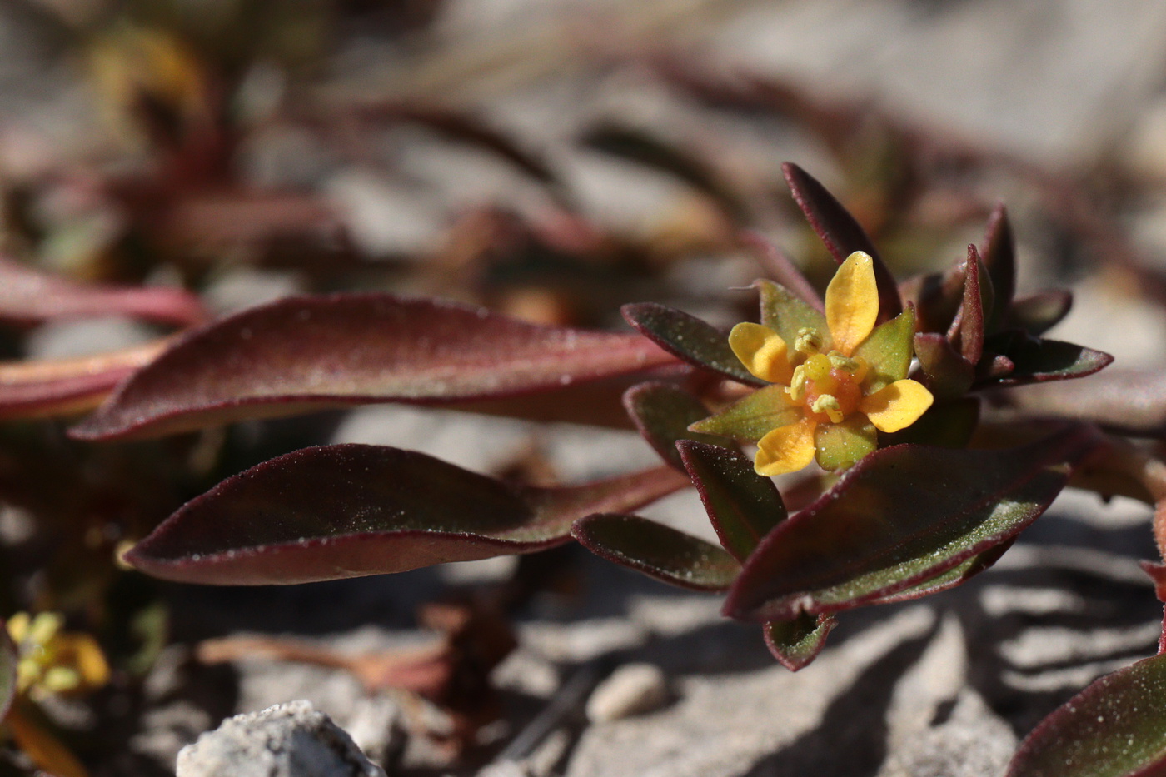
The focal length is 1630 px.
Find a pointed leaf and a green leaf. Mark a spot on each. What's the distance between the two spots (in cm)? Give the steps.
Pointed leaf: pixel (356, 363), depth ≈ 7.7 cm
Green leaf: pixel (367, 520), depth ≈ 6.8 cm
Offset in the image plane ≈ 0.7 cm
Depth offset = 7.7 − 6.8 = 0.9 cm
Total distance = √(offset in the image plane² + depth offset²) = √(0.7² + 0.9²) = 1.1 cm
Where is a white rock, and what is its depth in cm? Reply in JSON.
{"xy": [627, 693], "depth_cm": 8.2}
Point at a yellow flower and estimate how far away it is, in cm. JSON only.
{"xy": [824, 379], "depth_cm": 6.7}
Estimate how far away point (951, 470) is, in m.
0.068
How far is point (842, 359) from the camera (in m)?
0.068
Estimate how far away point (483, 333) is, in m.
0.078
